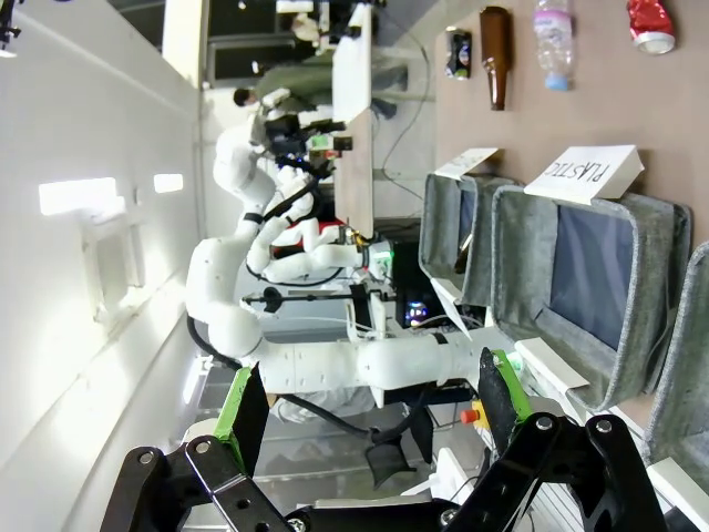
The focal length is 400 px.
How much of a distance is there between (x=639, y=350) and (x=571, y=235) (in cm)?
20.8

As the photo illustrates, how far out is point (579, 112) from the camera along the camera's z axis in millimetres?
449

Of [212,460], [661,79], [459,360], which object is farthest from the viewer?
[459,360]

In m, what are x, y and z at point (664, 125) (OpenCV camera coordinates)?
(0.332, -0.157, 0.306)

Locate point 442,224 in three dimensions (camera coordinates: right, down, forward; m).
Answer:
(0.185, -0.100, 0.759)

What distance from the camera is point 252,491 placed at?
81mm

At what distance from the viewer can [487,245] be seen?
1.875ft

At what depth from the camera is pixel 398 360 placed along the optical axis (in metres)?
0.810

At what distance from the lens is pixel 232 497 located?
80mm

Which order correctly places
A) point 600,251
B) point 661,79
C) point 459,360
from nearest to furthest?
1. point 661,79
2. point 600,251
3. point 459,360

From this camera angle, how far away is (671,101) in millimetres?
283

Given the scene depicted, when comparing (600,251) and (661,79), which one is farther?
(600,251)

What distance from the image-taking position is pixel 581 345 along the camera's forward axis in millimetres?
475

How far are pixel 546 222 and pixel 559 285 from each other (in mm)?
90

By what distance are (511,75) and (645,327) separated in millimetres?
474

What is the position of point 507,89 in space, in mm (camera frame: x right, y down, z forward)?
(275, -319, 601)

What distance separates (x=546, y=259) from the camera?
526 millimetres

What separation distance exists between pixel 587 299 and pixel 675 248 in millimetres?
176

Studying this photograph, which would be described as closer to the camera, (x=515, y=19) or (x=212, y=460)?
(x=212, y=460)

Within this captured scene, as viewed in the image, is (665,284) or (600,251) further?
(600,251)

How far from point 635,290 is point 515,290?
0.856 ft

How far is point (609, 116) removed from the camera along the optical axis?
0.399m

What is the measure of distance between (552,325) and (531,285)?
66 millimetres
